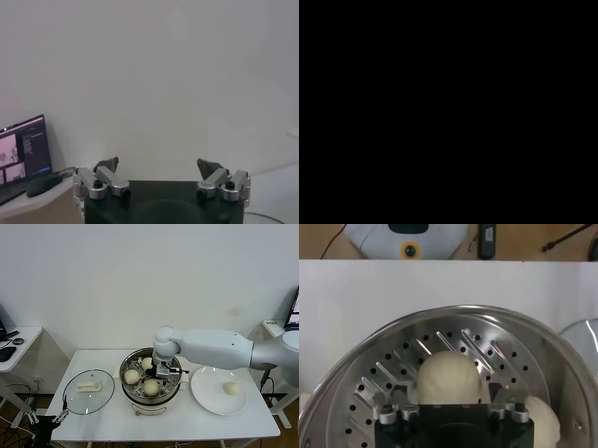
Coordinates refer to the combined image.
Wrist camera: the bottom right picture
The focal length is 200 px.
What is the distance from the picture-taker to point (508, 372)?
0.872 feet

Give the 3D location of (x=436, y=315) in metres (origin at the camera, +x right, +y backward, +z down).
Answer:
(-0.010, -0.171, -0.017)

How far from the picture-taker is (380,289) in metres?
0.360

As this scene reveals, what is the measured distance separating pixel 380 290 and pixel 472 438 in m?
0.308

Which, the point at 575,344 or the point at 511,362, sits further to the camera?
the point at 575,344

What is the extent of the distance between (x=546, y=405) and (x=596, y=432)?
52 mm

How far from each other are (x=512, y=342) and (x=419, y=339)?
11.6 cm

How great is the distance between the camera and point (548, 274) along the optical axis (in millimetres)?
448

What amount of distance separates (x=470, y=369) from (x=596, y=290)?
421 millimetres

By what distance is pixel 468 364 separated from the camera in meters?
0.241

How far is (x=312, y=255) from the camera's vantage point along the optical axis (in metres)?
0.976

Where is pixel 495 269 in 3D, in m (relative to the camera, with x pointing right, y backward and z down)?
(0.095, -0.416, -0.135)

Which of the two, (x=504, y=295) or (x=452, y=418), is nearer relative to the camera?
(x=452, y=418)

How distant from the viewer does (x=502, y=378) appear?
268 mm

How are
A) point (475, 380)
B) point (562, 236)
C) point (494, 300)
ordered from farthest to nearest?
point (562, 236), point (494, 300), point (475, 380)

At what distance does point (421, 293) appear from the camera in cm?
38.0

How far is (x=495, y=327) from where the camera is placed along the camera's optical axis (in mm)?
251

